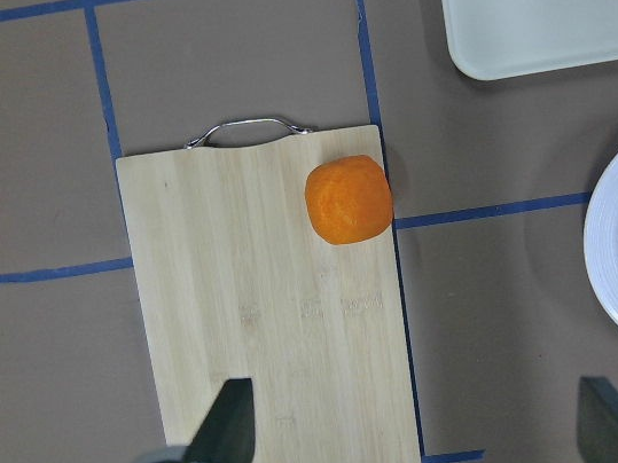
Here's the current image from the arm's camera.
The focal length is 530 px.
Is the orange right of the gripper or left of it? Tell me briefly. That's left.
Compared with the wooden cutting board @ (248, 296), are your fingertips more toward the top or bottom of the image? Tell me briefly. The fingertips are nearer the bottom of the image than the wooden cutting board @ (248, 296).
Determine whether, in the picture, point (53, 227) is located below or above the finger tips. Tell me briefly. In the picture, point (53, 227) is above the finger tips.
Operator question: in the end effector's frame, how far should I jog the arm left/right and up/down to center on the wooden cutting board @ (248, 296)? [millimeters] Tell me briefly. Shift 128 mm left and 69 mm down.
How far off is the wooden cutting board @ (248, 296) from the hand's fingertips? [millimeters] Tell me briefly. I estimate 356 mm.
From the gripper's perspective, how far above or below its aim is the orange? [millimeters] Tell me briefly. Approximately 35 mm up.
